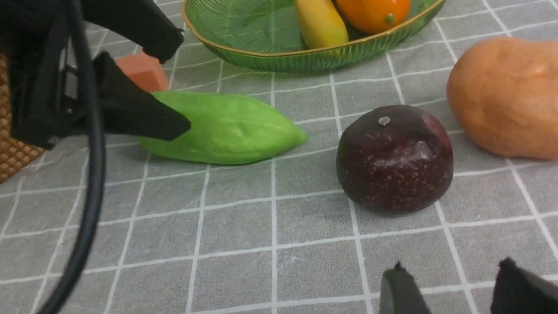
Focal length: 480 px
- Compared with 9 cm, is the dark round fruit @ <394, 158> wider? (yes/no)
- No
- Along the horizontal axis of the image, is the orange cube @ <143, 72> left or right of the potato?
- Left
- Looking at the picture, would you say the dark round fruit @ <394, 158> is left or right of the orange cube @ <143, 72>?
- Right
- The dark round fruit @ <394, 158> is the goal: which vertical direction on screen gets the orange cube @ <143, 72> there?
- Down
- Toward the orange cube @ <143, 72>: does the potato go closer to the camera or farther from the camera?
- Farther
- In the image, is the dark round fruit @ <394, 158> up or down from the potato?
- Down
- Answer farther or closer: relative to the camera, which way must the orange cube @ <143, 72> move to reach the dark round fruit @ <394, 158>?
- Closer
